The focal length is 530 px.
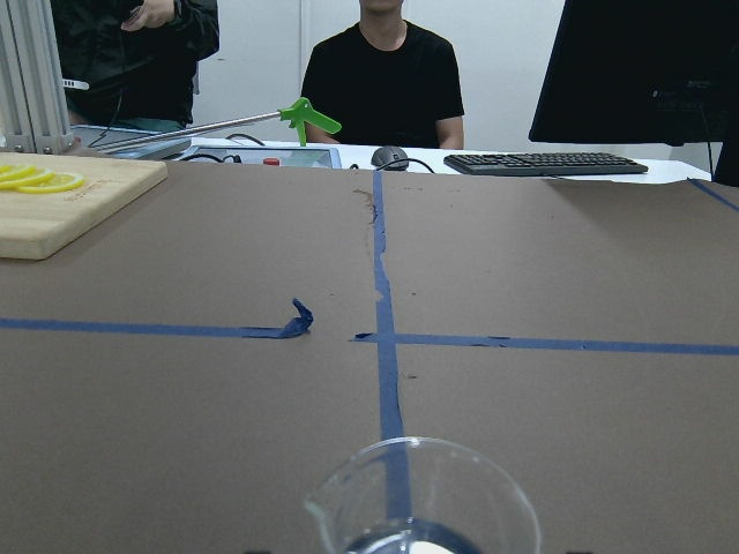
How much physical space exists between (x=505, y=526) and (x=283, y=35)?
2484mm

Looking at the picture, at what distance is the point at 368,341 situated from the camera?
0.998 feet

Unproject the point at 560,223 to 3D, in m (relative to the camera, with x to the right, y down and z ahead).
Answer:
(0.185, -0.051, 0.521)

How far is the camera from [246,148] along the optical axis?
108.8 centimetres

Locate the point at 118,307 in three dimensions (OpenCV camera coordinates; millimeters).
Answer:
(-153, 20, 323)

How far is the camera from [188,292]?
0.345 m

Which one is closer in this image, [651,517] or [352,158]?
[651,517]

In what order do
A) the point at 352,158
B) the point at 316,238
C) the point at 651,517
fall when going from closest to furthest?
the point at 651,517 < the point at 316,238 < the point at 352,158

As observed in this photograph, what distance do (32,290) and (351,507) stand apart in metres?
0.260

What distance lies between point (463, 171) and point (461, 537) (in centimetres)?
99.9

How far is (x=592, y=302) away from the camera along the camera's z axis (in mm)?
365

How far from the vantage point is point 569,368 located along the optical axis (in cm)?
28.9

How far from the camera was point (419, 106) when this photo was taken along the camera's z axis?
1.606 metres

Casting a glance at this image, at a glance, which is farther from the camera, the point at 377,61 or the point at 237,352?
the point at 377,61

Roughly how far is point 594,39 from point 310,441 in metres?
0.650

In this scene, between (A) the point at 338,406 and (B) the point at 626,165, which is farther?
(B) the point at 626,165

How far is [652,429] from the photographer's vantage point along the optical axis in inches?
9.73

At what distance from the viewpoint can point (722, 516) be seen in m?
0.202

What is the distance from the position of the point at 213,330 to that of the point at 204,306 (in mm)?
30

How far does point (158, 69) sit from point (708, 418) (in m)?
1.667

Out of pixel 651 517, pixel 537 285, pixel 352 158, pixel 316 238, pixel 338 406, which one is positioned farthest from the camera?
pixel 352 158

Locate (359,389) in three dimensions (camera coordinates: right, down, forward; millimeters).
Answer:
(-6, 56, 262)

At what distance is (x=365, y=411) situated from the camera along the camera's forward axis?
24.8cm
